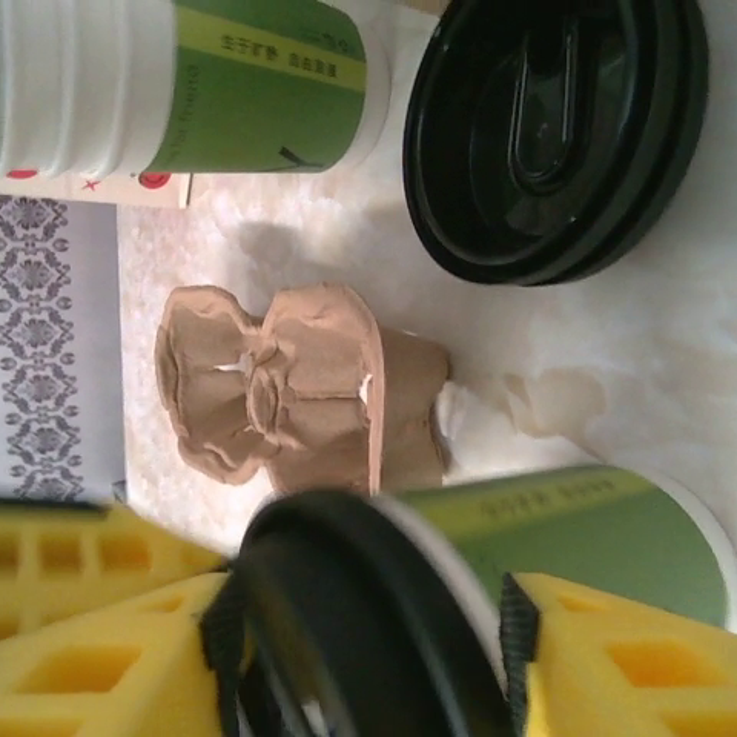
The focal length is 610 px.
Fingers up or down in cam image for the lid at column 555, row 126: up
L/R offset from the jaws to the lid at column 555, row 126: 0.05 m to the right
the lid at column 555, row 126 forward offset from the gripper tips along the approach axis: 0.11 m
